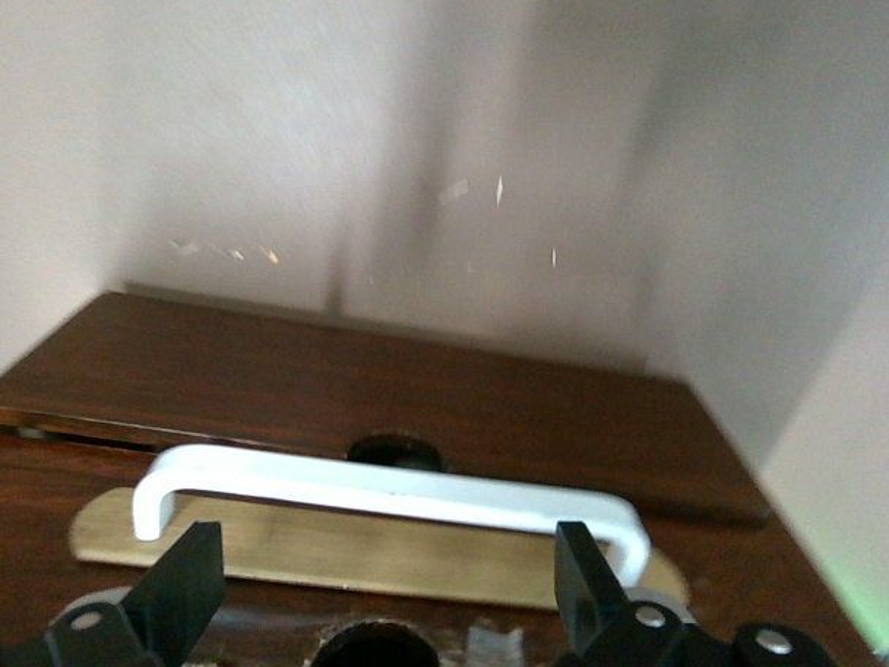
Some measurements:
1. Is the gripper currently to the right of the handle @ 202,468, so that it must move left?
Yes.
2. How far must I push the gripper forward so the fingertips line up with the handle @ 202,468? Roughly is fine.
0.01 m.
